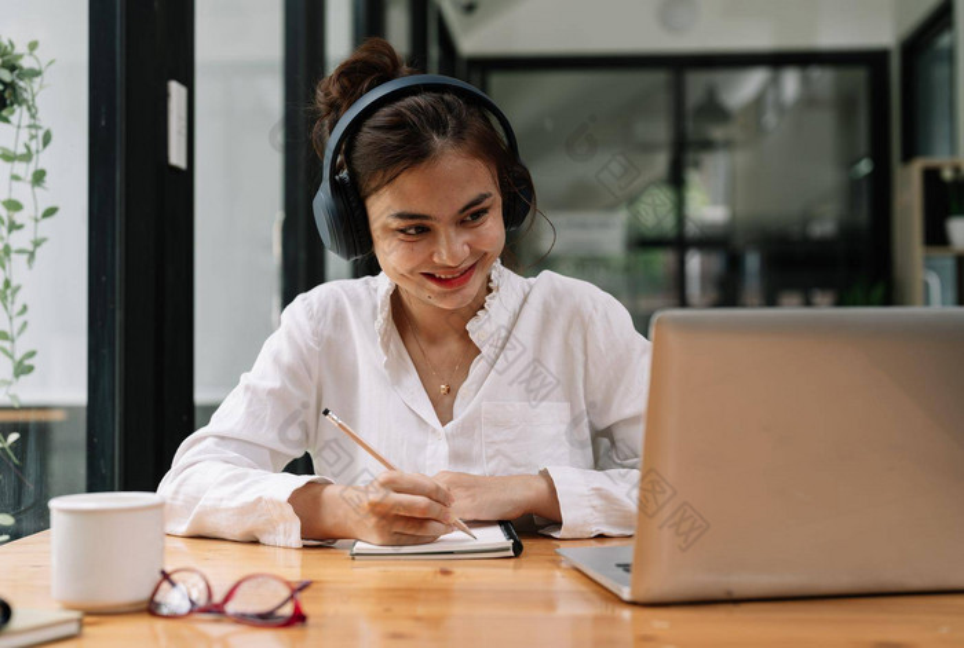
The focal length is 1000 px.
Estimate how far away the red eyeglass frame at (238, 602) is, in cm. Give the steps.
Edges: (149, 599), (306, 614)
Real size ≈ 13.6 cm
Size in pixels = √((306 - 149)² + (614 - 599)²) = 158 px
Depth = focal length · real size / size in pixels = 1000 · 13.6 / 158 = 86.1 cm
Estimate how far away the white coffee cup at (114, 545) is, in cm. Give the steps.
Edges: (106, 492), (106, 612)
Real size ≈ 10.3 cm
Size in pixels = 612 - 492 = 120 px
Depth = focal length · real size / size in pixels = 1000 · 10.3 / 120 = 85.8 cm
